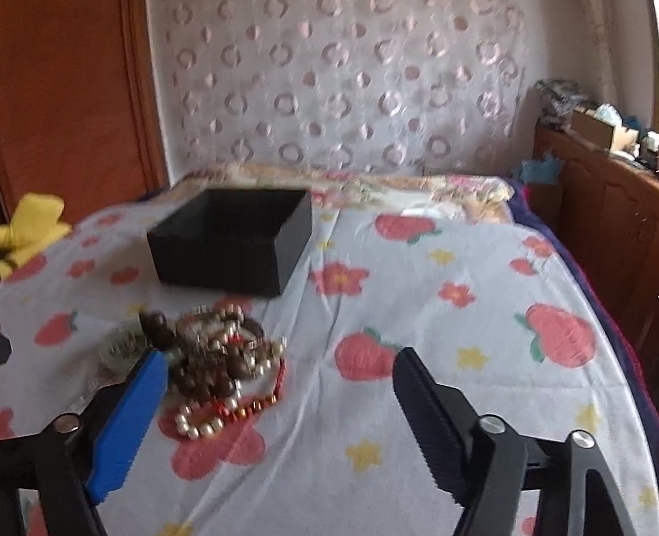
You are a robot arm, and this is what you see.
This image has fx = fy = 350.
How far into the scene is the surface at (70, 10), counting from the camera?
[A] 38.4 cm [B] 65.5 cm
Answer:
[B] 65.5 cm
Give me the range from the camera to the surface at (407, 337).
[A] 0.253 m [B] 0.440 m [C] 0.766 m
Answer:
[A] 0.253 m
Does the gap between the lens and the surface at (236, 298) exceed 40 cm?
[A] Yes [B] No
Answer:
[B] No
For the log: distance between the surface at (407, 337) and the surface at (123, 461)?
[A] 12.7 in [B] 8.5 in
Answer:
[B] 8.5 in
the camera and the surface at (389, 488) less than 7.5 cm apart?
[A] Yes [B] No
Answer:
[B] No
